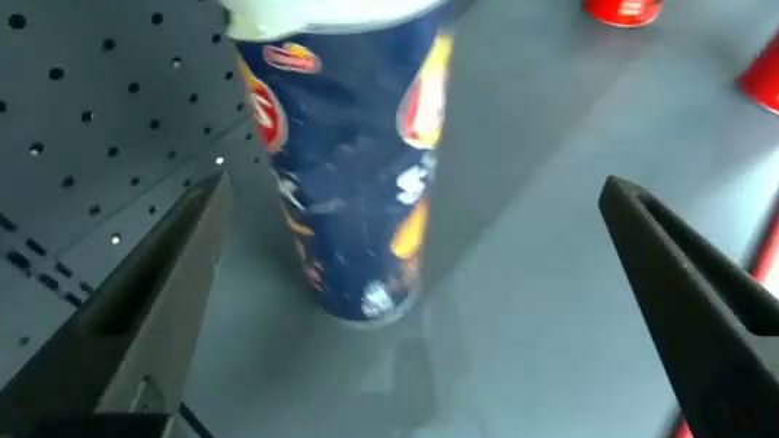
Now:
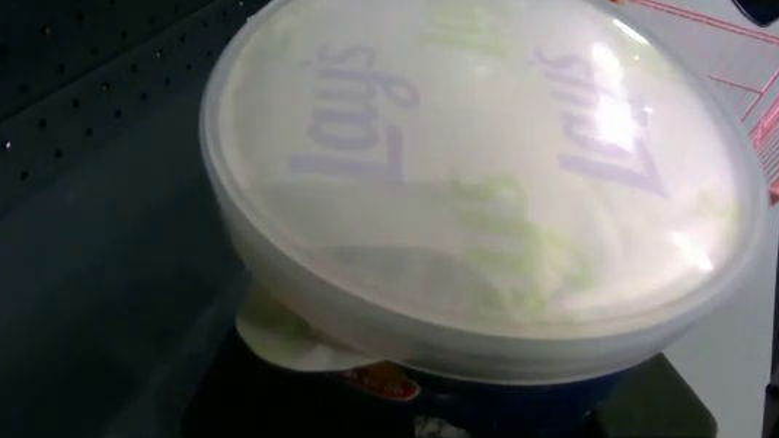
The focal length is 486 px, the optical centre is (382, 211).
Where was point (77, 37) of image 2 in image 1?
hidden
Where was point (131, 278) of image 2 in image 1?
hidden
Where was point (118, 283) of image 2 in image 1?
hidden
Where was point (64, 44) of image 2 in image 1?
hidden
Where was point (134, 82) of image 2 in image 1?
hidden
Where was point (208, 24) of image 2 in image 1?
hidden
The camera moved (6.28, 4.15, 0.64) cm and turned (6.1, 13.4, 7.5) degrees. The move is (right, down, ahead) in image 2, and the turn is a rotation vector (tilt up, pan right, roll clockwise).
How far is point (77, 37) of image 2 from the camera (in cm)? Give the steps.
Same point in image 1: hidden, so can't triangulate
Estimated depth: about 31.1 cm
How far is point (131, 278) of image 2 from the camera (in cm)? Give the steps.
Same point in image 1: hidden, so can't triangulate
Estimated depth: about 28.3 cm
